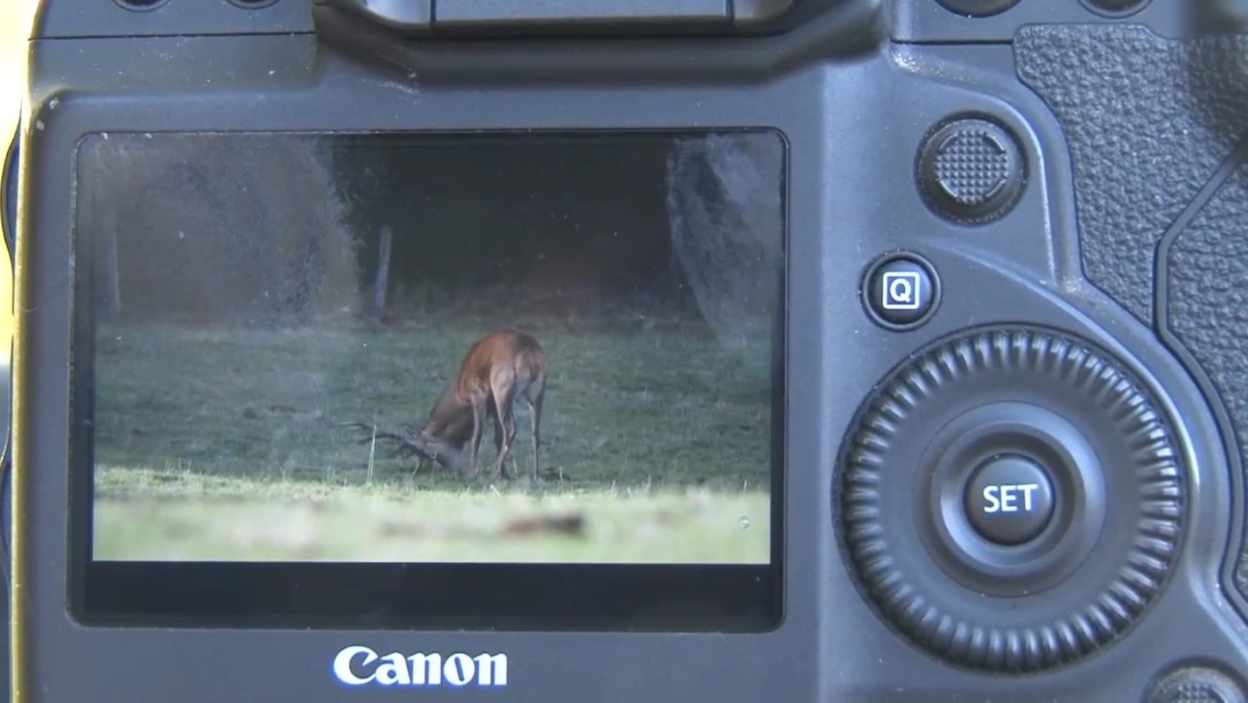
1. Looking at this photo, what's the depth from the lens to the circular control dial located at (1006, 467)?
21.6 cm.
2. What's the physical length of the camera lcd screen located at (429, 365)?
7.1 cm.
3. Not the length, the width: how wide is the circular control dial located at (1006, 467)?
3.4 cm.
